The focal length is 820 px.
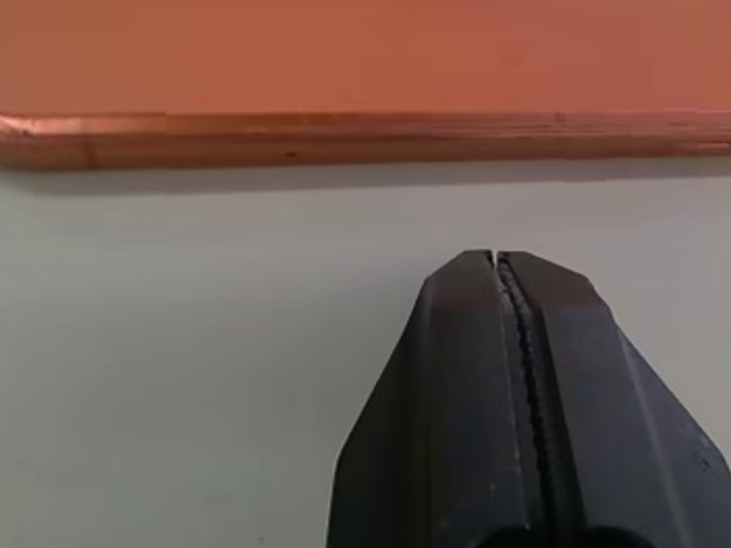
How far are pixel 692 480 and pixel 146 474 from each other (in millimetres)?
58

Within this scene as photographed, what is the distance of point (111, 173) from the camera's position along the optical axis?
4.04 inches

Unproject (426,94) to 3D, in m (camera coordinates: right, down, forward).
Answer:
(0.008, -0.024, 0.108)

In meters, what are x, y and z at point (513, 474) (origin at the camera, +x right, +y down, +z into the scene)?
(0.011, 0.015, 0.061)

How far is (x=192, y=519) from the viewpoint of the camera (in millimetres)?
91

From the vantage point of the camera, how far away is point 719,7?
128 millimetres

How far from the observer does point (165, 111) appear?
0.099m

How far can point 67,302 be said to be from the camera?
9.7 centimetres

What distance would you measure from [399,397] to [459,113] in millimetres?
51

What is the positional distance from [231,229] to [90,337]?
2.1 cm

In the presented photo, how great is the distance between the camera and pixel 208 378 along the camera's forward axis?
0.317ft

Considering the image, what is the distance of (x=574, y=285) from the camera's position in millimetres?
79

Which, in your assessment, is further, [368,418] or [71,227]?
[71,227]

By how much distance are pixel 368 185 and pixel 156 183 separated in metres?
0.027

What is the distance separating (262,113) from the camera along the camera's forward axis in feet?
0.334

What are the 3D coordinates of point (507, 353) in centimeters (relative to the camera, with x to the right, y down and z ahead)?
(1.2, 0.7, 7.1)

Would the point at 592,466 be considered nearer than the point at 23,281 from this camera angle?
Yes

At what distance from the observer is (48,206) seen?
100mm

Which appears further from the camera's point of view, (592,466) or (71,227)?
(71,227)
